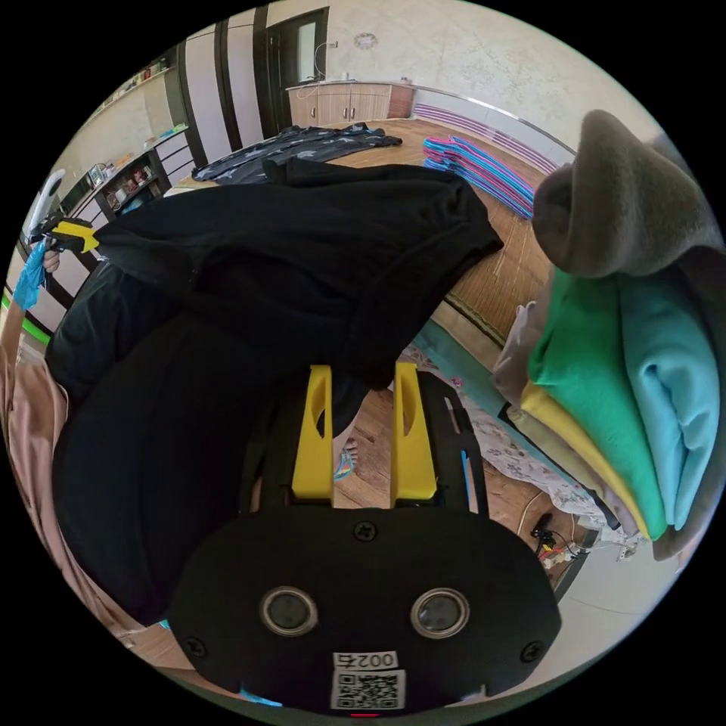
Query: Depth estimate for pixel <483, 354>, please.
Result: Roughly 0.247 meters from the viewpoint.
Query: Looking at this photo, would you say pixel <470, 321> is nearer to the camera than pixel <476, 413>? Return a boolean.
Result: True
Query: What is the direct line distance between pixel <524, 374> and pixel <483, 354>?
Result: I get 0.109 meters.
Query: I'm trying to figure out how much farther back pixel <376, 424> is than pixel <477, 272>. Any idea?
Result: Close to 0.507 meters.
Query: Using depth, how far is pixel <476, 413> from pixel <553, 321>?
Result: Somewhere around 0.270 meters.
